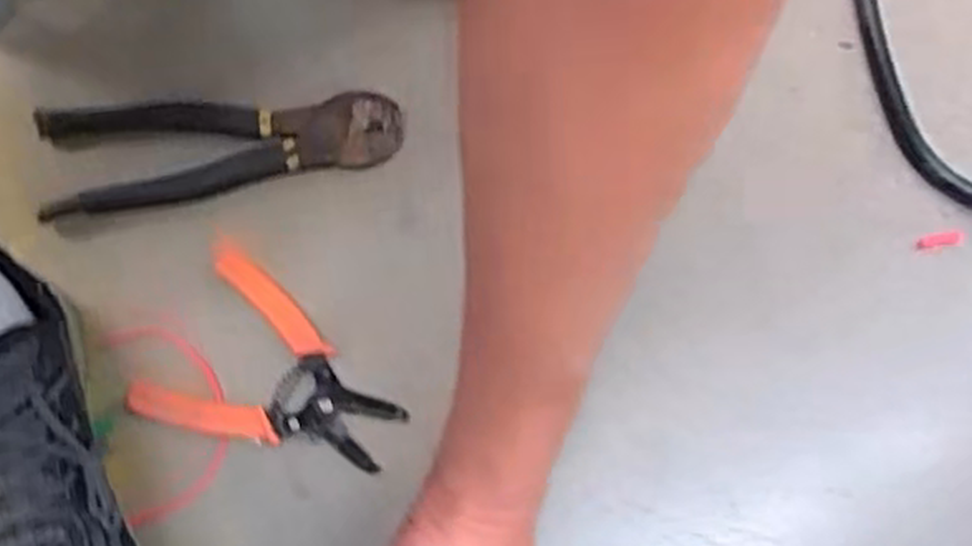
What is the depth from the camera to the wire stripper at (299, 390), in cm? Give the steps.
Edges: (126, 399), (409, 420)
True size across the line of sight ~ 16.4 cm
Size in pixels = sqrt((409 - 126)**2 + (420 - 399)**2) = 284 px
Focal length ~ 950 px
Depth = focal length * true size / size in pixels = 950 * 16.4 / 284 = 54.9 cm
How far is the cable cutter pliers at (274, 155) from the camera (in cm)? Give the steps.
Edges: (39, 135), (401, 113)
True size across the line of sight ~ 22.3 cm
Size in pixels = sqrt((401 - 39)**2 + (135 - 113)**2) = 363 px
Depth = focal length * true size / size in pixels = 950 * 22.3 / 363 = 58.4 cm
